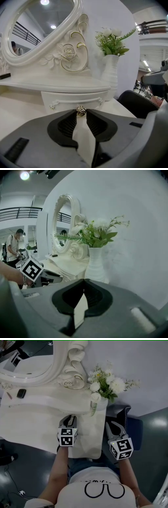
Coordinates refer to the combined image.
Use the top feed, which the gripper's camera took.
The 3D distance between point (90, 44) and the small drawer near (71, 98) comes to 271mm.
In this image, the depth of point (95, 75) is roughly 285mm.
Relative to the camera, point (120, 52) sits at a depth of 162mm.
